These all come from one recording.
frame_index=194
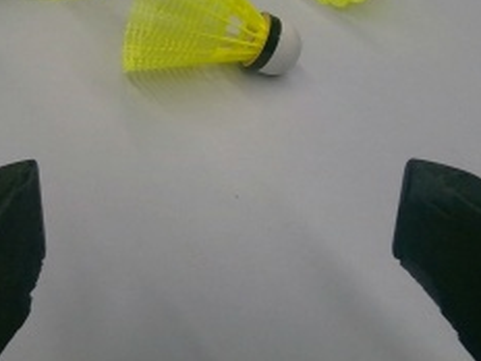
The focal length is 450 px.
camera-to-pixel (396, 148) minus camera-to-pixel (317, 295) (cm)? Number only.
5.5
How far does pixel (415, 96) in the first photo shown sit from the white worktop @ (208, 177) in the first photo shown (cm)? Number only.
13.0
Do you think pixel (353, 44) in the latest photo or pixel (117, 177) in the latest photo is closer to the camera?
pixel (117, 177) in the latest photo
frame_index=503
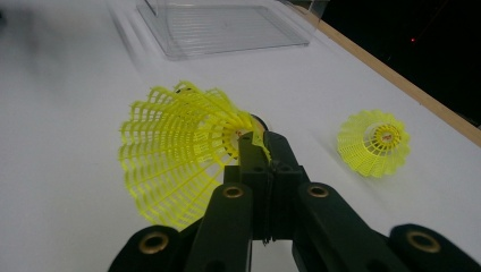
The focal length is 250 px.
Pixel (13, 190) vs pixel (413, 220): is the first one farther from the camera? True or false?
false
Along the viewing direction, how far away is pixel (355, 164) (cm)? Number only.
25.3
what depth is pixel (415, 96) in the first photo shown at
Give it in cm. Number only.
24.7
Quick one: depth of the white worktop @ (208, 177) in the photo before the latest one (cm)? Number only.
18.1
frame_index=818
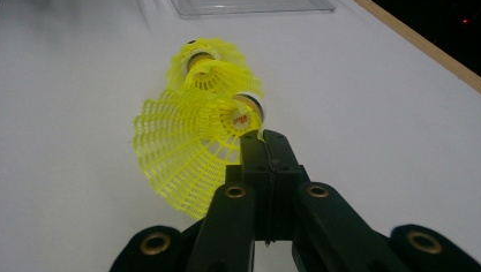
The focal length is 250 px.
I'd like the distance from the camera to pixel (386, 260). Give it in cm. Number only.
4.8
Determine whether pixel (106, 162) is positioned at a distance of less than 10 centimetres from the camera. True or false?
false
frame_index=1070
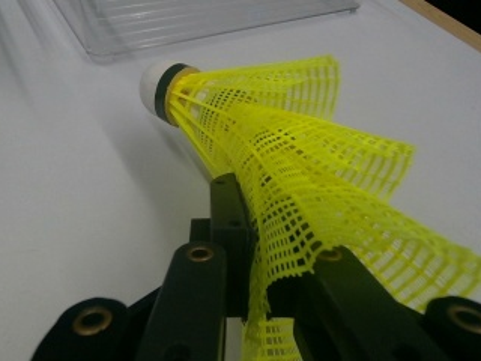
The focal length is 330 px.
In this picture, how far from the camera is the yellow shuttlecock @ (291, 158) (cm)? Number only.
9.6
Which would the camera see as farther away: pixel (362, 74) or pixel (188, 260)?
pixel (362, 74)
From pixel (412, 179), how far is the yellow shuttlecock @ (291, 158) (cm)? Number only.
12.8
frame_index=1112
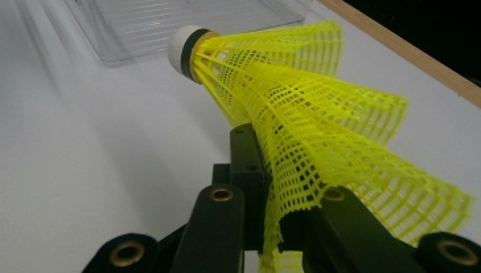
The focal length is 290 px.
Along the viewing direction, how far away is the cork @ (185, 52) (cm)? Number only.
13.6
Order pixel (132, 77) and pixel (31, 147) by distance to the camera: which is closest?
pixel (31, 147)
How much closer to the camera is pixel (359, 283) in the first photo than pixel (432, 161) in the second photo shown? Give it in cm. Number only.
11.5
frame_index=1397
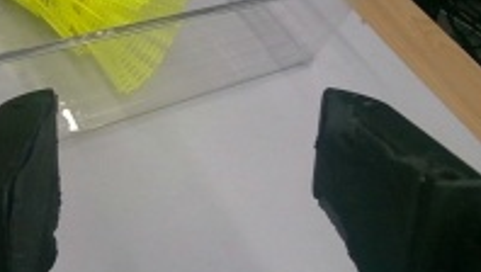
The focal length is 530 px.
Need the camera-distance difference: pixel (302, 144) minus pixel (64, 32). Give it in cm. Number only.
5.2
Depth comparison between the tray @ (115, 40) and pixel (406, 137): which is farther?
tray @ (115, 40)
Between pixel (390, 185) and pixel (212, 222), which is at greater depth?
pixel (212, 222)
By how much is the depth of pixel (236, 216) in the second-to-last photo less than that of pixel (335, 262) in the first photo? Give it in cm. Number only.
11.0
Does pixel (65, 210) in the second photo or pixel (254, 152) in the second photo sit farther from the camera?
pixel (65, 210) in the second photo
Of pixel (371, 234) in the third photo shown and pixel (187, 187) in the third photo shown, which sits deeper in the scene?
pixel (187, 187) in the third photo shown
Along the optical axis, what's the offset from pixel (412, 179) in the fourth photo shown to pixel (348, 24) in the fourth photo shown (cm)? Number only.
9.8
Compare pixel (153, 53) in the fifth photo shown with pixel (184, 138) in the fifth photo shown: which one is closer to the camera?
pixel (184, 138) in the fifth photo shown
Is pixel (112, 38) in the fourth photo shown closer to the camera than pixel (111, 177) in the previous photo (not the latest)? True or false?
false
